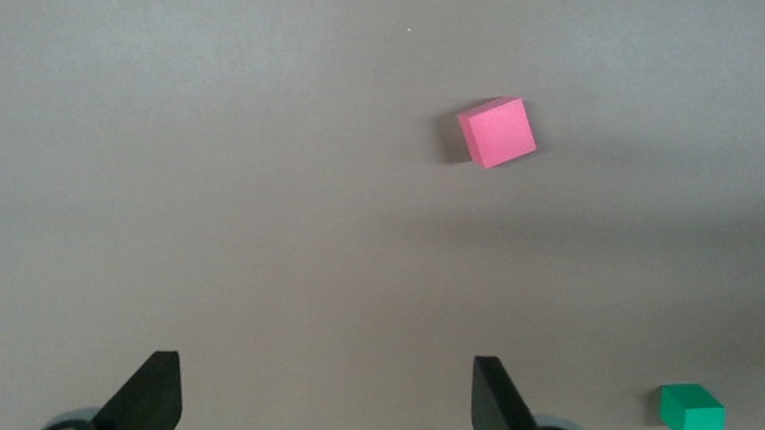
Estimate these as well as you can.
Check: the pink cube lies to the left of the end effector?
no
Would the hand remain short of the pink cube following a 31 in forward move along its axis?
no
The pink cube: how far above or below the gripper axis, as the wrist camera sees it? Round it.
up by 4 in
